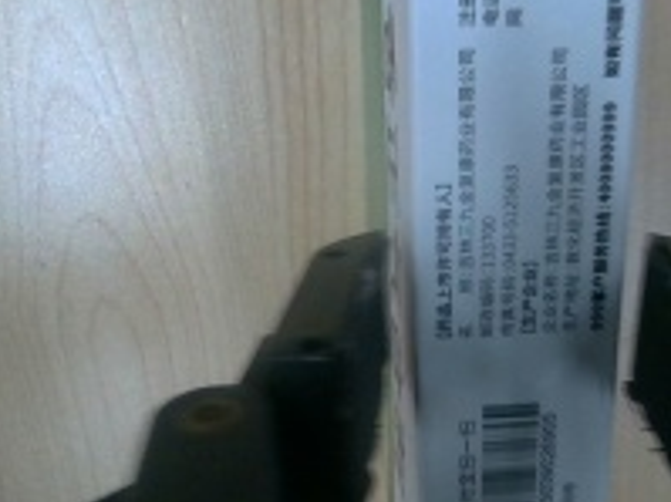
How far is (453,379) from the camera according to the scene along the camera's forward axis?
0.276 feet

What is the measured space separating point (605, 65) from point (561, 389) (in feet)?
0.12

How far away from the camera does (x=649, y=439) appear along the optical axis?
20.9 centimetres

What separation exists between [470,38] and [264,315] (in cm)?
12.9

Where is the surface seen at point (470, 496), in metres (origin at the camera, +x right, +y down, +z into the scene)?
(0.017, 0.030, 0.087)

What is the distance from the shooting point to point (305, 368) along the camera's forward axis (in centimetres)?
7.5

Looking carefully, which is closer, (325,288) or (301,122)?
(325,288)

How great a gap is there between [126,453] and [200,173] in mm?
79

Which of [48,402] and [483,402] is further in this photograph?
[48,402]

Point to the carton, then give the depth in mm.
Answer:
(520, 112), 77 mm

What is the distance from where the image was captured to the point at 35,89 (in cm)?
17.7

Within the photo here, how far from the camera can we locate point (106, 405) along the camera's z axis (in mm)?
201

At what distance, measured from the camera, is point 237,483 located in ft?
0.20

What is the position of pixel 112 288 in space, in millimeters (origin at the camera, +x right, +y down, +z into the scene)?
(-54, 9, 191)

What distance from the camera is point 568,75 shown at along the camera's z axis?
0.07 metres

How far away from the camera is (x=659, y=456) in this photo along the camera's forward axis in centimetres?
21.1

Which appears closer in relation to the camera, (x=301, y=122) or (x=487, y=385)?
(x=487, y=385)
